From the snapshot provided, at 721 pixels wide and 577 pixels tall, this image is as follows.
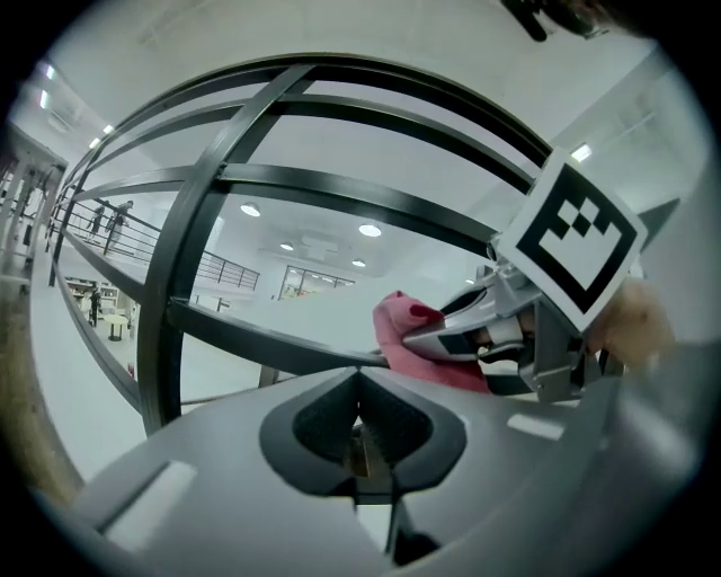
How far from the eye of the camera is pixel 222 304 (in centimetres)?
676.5

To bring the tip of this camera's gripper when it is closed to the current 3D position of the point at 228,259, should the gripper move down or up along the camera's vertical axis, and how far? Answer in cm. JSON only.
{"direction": "up", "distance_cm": 103.2}

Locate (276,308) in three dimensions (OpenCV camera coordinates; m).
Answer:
(-0.753, 0.192, 1.510)

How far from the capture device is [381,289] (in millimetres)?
1588

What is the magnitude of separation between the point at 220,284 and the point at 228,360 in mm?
4653

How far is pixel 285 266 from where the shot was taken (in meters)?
7.309

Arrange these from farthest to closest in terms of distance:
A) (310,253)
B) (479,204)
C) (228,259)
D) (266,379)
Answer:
1. (310,253)
2. (228,259)
3. (479,204)
4. (266,379)

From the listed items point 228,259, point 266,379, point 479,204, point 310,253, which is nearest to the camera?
point 266,379

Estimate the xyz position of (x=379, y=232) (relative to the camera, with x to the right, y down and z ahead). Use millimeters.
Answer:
(480, -1190, 3555)

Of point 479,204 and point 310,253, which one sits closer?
point 479,204

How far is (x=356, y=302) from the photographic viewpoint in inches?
61.26

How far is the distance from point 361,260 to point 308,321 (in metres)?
5.133

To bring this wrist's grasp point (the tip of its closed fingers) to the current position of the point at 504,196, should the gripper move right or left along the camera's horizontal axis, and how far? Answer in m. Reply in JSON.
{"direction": "right", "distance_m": 1.686}

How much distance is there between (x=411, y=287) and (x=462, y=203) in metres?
1.568

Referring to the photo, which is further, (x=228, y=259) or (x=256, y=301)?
(x=256, y=301)

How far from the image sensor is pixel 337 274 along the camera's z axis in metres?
7.574

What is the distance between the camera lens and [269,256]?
23.566ft

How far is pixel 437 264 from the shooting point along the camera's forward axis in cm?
315.1

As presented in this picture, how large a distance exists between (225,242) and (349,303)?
5.606 m

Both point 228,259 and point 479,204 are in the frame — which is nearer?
point 479,204

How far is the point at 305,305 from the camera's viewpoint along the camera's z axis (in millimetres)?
1529

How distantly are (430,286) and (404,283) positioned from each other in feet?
0.903

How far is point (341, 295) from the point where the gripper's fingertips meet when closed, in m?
1.457

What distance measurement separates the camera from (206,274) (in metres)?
4.169

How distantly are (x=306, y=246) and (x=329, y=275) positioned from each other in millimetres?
1706

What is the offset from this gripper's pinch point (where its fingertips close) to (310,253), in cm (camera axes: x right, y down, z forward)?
(-185.5, -144.2, 647.2)

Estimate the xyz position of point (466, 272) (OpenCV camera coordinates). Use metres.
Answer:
(1.946, -0.277, 2.702)
